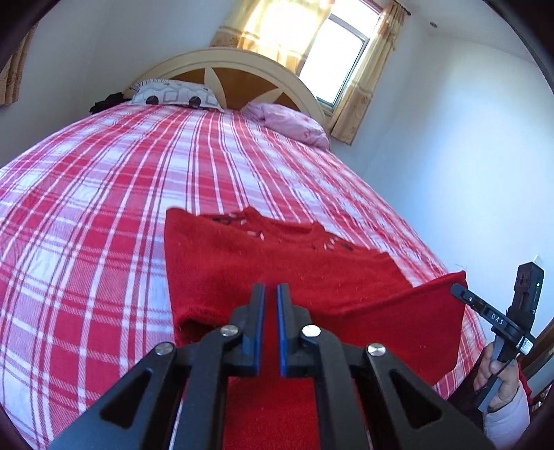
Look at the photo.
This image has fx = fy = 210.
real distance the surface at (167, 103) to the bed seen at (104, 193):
40 in
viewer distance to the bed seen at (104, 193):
10 in
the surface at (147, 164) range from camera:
15 in
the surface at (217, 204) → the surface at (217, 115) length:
38 in
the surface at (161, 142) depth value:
19 in
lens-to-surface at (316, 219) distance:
19 in
